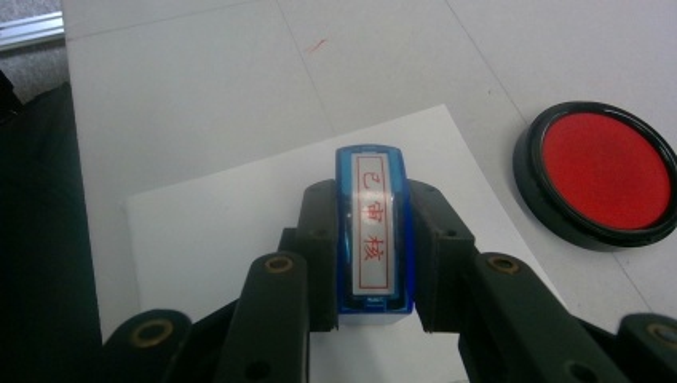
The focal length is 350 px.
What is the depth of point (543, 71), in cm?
18.3
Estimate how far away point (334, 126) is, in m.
0.161
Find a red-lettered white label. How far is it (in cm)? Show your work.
Location: (372, 195)
Endpoints: (371, 153), (374, 294)
Apparent size = √((374 − 371)² + (294 − 153)²) = 141 px
Actual size ≈ 3.6 cm
Depth = focal length × actual size ÷ apparent size = 350 × 3.6 ÷ 141 = 8.9 cm
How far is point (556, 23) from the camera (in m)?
0.198
